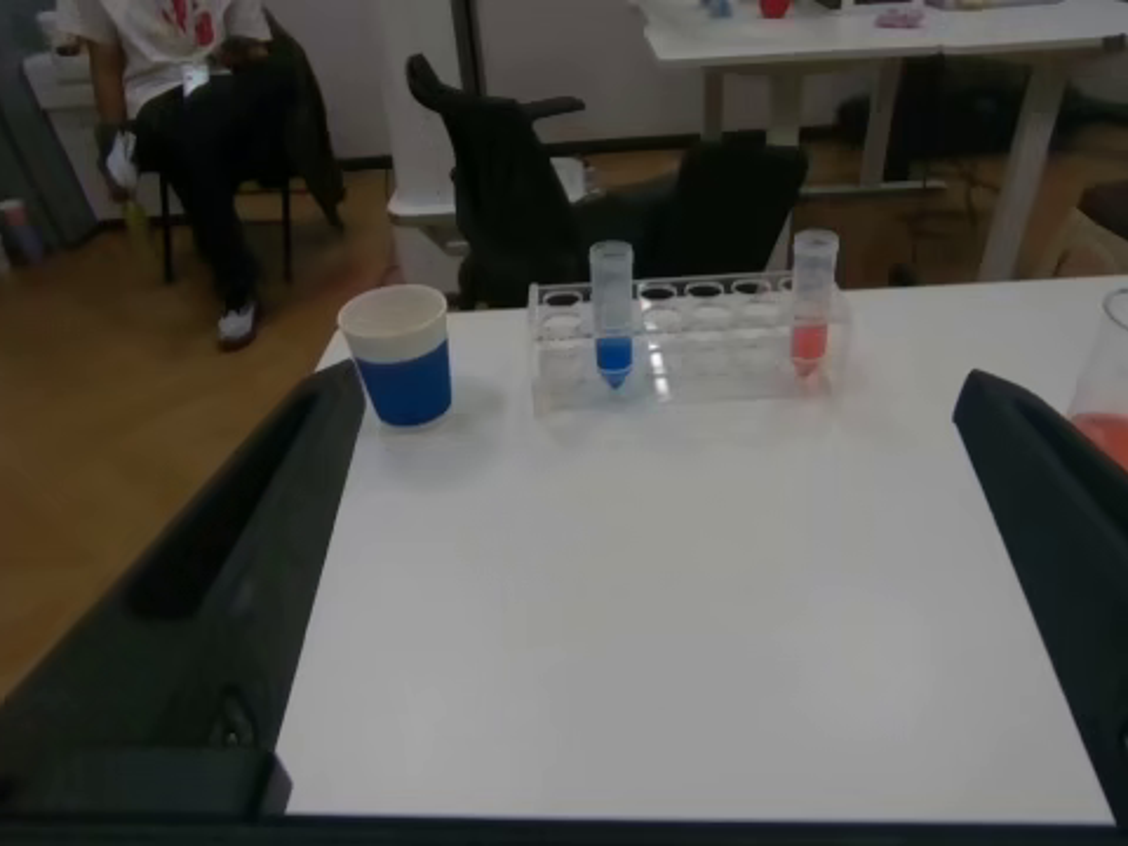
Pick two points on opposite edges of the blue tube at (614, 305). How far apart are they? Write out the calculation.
True span ≈ 10.9 cm
Edges: (608, 240), (622, 385)
Span in pixels = √((622 - 608)² + (385 - 240)²) = 146 px
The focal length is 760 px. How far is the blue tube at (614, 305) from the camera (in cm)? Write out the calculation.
Depth = focal length · true span / span in pixels = 760 · 10.9 / 146 = 56.7 cm
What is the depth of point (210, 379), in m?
1.996
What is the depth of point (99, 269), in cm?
262.5
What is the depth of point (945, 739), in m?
0.357
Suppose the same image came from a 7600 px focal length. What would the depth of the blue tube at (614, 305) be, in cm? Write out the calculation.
Depth = focal length · true span / span in pixels = 7600 · 10.9 / 146 = 567.4 cm
